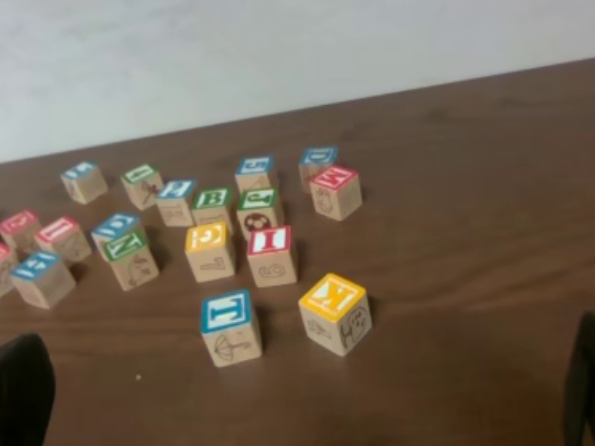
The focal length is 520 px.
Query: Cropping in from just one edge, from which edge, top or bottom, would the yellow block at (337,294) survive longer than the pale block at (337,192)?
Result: top
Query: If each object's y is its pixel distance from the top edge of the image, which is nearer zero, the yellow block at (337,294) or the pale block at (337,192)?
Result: the pale block
